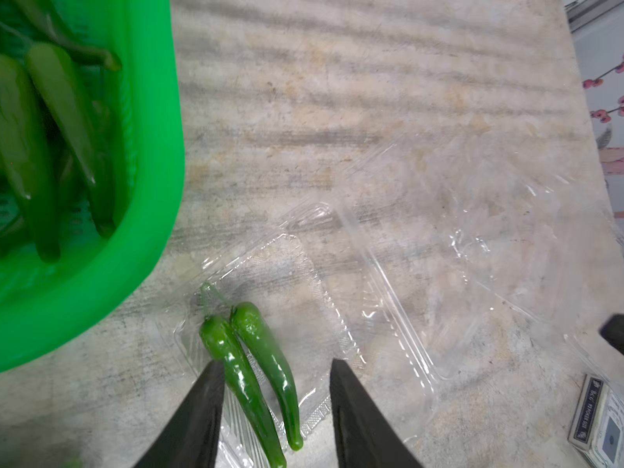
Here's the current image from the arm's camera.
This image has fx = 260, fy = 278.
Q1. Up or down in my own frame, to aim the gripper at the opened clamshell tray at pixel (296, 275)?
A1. Down.

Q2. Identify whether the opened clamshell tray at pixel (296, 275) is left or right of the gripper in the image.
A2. Right.

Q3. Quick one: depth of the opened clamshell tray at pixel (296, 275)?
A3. Approx. 21.9 centimetres.

